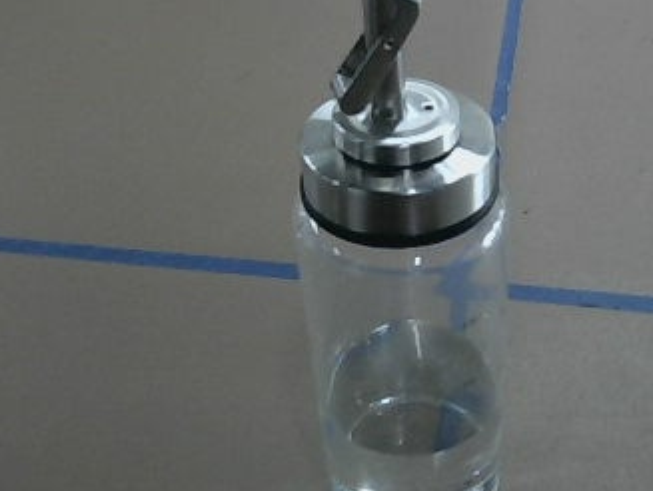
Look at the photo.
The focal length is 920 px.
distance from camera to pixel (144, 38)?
61.2 cm.
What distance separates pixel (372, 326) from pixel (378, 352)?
1.0 cm.
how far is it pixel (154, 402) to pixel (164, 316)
4.8 cm.
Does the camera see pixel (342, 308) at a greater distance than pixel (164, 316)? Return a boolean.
False
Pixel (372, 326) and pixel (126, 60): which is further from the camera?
Pixel (126, 60).
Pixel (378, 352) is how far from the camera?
25.2 cm.
